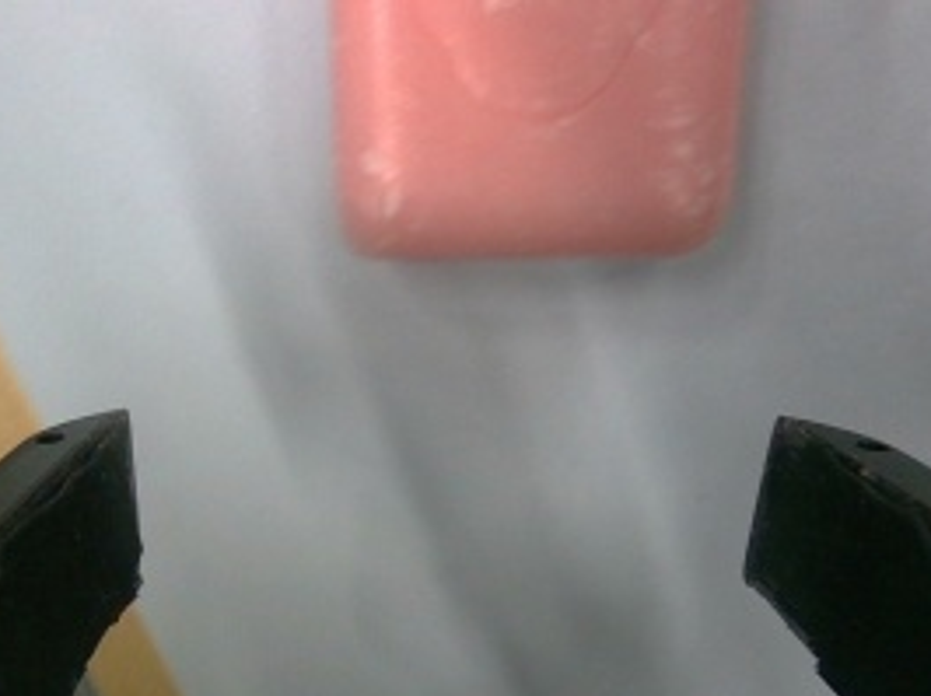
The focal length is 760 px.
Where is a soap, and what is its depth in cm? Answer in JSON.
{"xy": [540, 117], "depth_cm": 9.6}
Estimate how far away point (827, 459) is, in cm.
8.1
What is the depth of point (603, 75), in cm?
9.4
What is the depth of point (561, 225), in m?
0.101
